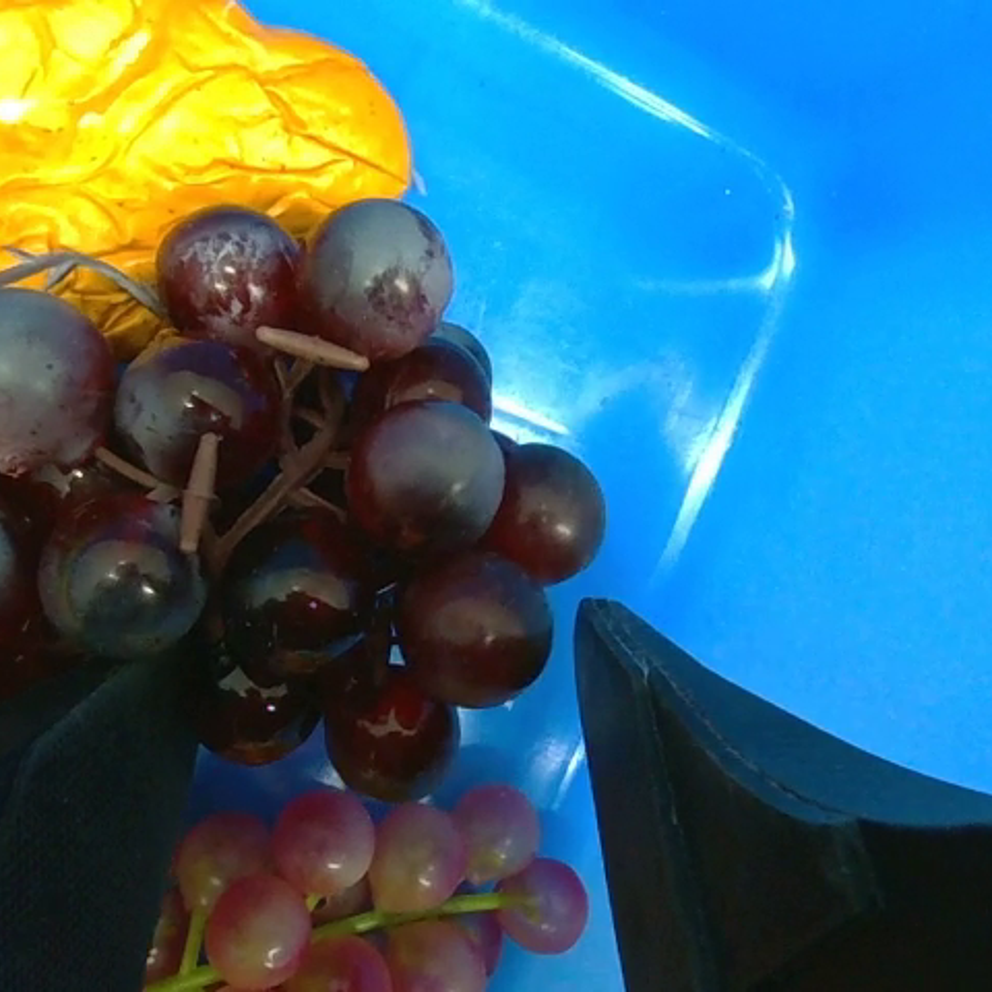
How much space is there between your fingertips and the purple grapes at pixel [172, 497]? Approximately 2.0 in.
